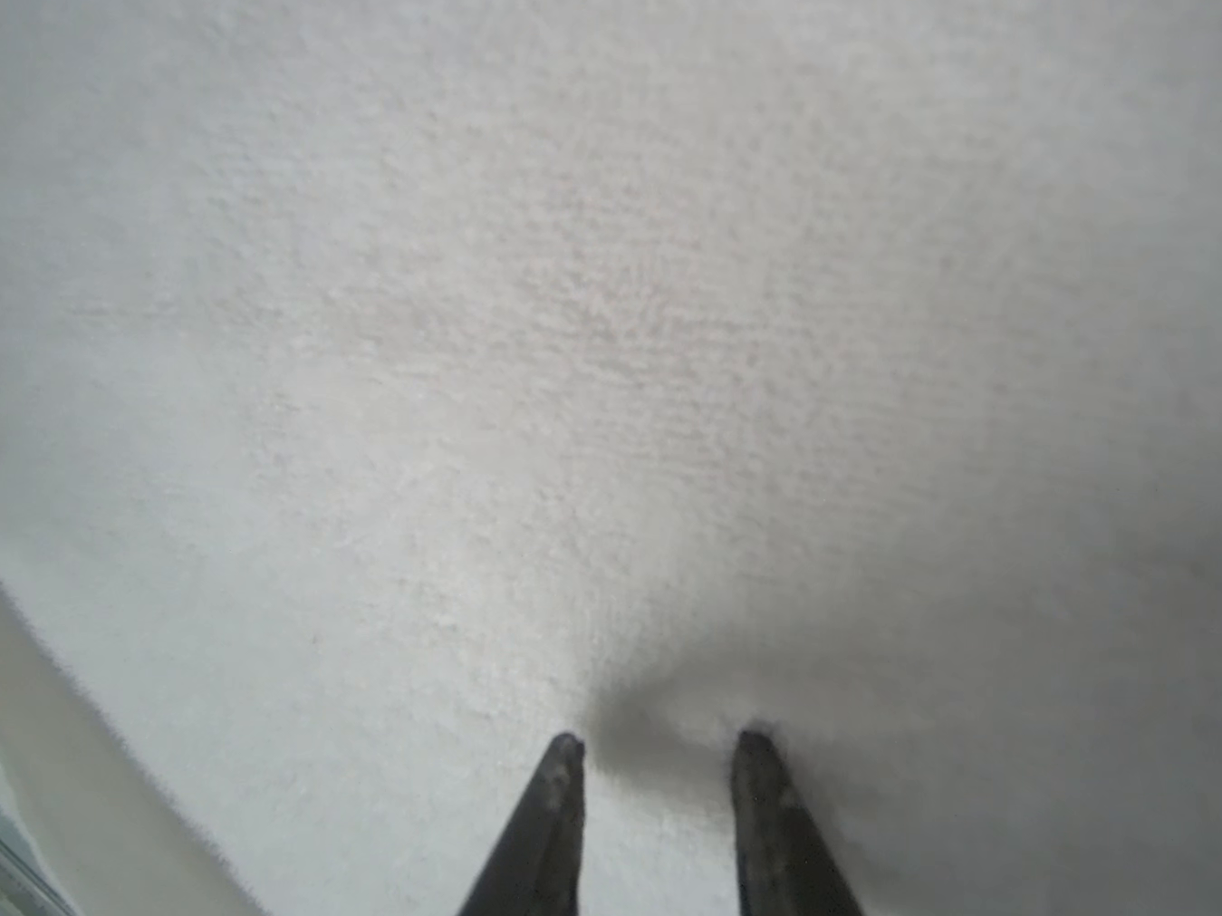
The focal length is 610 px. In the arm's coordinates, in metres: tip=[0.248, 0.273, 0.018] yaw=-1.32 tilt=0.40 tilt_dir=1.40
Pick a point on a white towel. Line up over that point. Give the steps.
White towel: pixel (653, 288)
Going straight down, the gripper lands at: (661, 726)
Offset right in the picture ≈ 0.001 m
Offset up in the picture ≈ 0.067 m
Picture right, in the arm's axes = (cos(yaw), sin(yaw)) = (cos(-1.32), sin(-1.32)) = (0.248, -0.969)
Picture up, in the arm's axes = (-sin(yaw), cos(yaw)) = (0.969, 0.248)
Move = offset right × picture right + offset up × picture up = 0.001 × (0.248, -0.969) + 0.067 × (0.969, 0.248) = (0.065, 0.016) m
New position = tip + move = (0.248, 0.273) + (0.065, 0.016) = (0.313, 0.289) m
Length of the move = √(0.065² + 0.016²) = 0.067 m
Lined up to begin with (within 0.02 m)? 0.067 ≥ 0.02, so no
